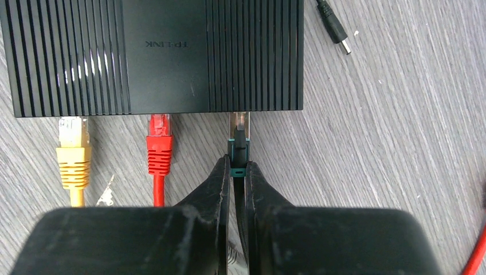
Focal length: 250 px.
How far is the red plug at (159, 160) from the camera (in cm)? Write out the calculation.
Physical size ≈ 1.2 cm
Edges: (148, 160), (171, 160)
Size in pixels = 171 − 148 = 23 px
Depth = focal length × physical size / size in pixels = 250 × 1.2 / 23 = 13.0 cm
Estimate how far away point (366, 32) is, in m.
0.16
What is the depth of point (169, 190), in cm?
15.5
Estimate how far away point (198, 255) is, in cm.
4.1
